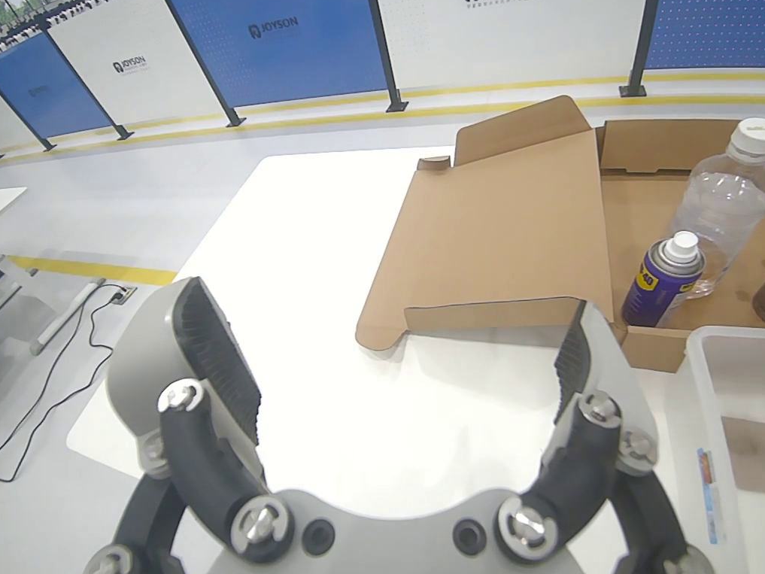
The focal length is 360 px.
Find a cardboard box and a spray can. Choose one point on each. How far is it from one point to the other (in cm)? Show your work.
Cardboard box: pixel (546, 210), depth ≈ 41.9 cm
Spray can: pixel (673, 262), depth ≈ 28.5 cm
Offset across the image ≈ 8.4 cm
Depth offset = 41.9 − 28.5 = 13.4 cm
Distance = √(offset across the image² + depth offset²) = √(8.4² + 13.4²) = 15.8 cm
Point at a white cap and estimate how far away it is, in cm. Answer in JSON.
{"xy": [757, 135], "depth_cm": 23.9}
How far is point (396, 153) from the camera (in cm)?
65.6
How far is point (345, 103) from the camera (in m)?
2.730
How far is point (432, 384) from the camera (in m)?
0.375
